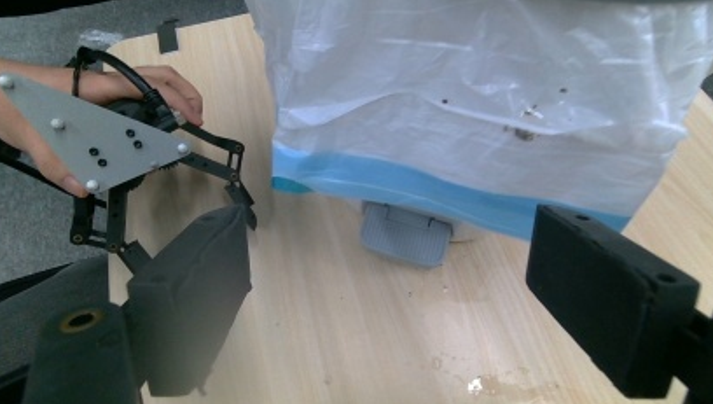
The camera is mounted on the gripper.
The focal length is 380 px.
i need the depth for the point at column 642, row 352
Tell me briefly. I'd estimate 67 mm.
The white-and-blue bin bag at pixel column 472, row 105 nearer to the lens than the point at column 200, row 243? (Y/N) N
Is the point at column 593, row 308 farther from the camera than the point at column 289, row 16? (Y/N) N
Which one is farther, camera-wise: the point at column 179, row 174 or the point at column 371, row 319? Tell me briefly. The point at column 179, row 174 lies farther out.
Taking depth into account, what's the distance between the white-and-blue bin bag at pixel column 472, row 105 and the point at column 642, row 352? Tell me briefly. Somewhere around 88 mm.
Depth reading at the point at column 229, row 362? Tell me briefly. Maybe 281 mm.
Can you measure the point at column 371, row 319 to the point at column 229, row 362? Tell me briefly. ~111 mm
